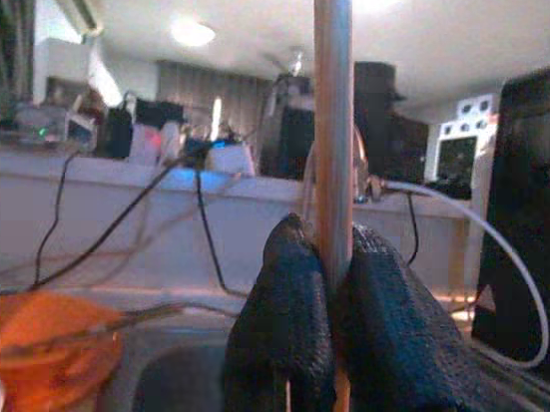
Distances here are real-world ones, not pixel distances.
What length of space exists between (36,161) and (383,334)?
598mm

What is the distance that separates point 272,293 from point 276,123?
2.364 feet

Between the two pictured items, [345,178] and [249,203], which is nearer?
[345,178]

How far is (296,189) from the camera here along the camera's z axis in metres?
0.655

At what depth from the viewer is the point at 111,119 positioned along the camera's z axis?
64.1cm

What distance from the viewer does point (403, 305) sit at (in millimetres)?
64

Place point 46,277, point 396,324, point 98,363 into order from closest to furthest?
point 396,324, point 98,363, point 46,277

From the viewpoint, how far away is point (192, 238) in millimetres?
623

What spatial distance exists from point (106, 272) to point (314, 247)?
0.589 m

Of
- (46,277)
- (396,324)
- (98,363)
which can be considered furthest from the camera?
(46,277)

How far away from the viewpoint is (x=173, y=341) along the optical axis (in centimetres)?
55.1

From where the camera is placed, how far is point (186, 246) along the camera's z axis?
623 millimetres

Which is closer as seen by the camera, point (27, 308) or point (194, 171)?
point (27, 308)

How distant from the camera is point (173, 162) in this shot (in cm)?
61.0

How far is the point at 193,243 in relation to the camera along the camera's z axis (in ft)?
2.048

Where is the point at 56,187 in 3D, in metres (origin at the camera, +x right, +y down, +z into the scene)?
(-0.302, -0.026, 0.566)

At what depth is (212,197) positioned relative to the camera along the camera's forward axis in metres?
0.620

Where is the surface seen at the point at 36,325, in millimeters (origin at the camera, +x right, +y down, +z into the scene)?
(-274, 138, 473)

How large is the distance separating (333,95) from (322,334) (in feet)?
0.146

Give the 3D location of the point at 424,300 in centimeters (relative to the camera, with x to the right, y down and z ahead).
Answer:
(2.5, 1.6, 6.7)

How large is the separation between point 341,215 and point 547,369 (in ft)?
1.999
